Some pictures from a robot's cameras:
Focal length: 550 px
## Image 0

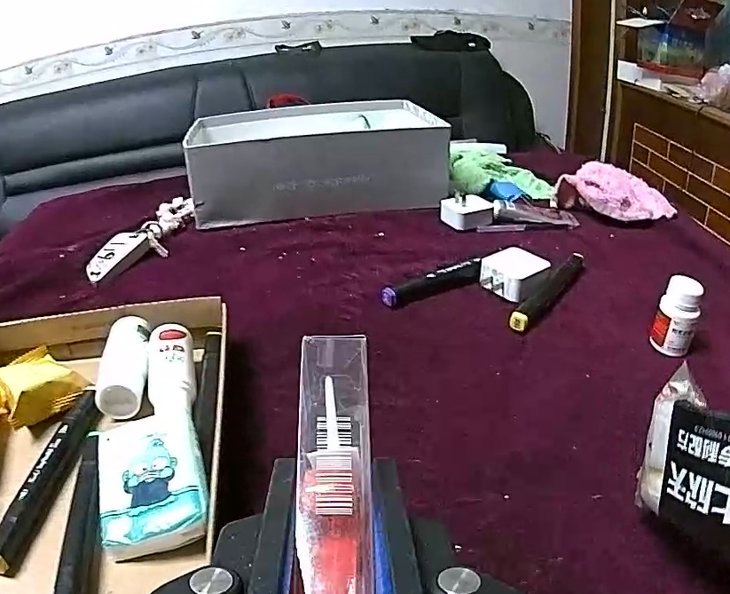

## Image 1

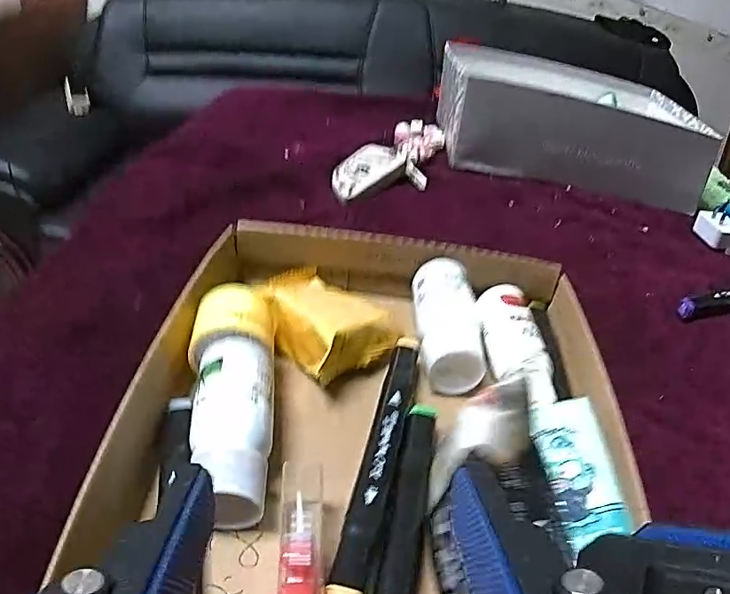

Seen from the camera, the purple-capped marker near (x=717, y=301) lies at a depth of 36.8 cm.
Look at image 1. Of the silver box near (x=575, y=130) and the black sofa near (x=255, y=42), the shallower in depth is the silver box.
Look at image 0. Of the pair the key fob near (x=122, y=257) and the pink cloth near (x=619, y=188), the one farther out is the pink cloth.
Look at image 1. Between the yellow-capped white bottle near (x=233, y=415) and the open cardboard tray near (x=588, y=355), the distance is 17.5 cm.
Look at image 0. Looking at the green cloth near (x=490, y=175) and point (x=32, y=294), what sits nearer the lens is point (x=32, y=294).
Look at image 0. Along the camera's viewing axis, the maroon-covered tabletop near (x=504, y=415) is 32.4 cm out.
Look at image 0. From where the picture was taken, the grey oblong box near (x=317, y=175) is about 56.9 cm away.
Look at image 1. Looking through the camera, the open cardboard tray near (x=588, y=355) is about 25.9 cm away.
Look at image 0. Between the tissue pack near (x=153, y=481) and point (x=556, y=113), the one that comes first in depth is the tissue pack near (x=153, y=481).
